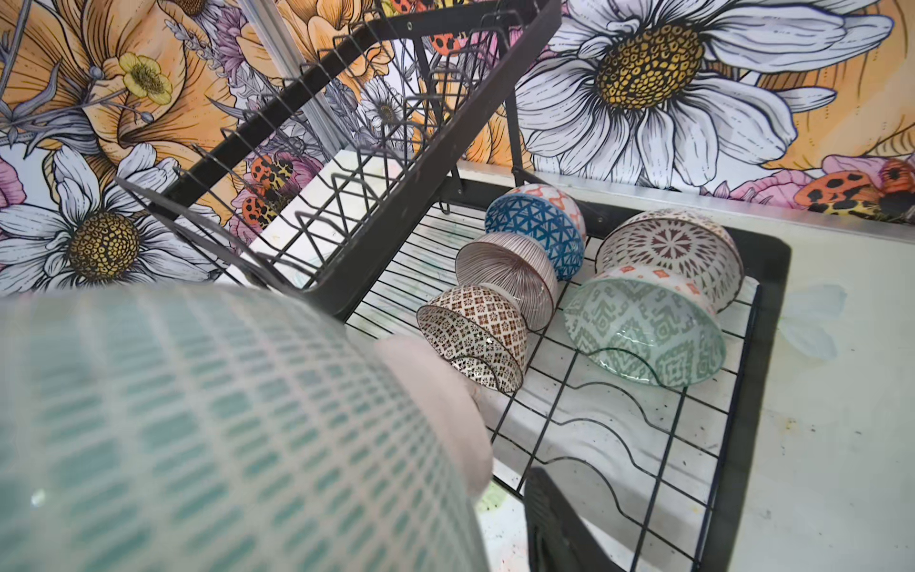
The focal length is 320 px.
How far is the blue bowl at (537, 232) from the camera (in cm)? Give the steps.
Physical span ≈ 9.9 cm
Edges: (501, 196), (584, 251)
Span in the image = sqrt((584 - 501)^2 + (251 - 196)^2) = 100 px
Depth = focal length * physical span / span in the image = 320 * 9.9 / 100 = 31.7 cm
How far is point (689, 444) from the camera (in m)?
0.256
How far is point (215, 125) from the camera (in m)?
0.583
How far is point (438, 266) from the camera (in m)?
0.446
